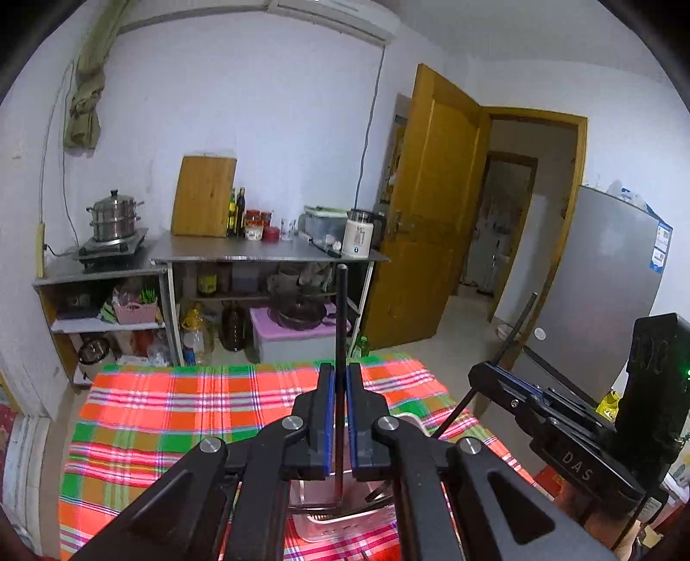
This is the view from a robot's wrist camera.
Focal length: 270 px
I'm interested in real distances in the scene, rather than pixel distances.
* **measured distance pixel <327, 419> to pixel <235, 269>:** 145.2 cm.
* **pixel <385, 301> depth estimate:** 170.0 cm.
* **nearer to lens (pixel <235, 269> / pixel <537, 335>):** Pixel <537, 335>.
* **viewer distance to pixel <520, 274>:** 243.8 cm.
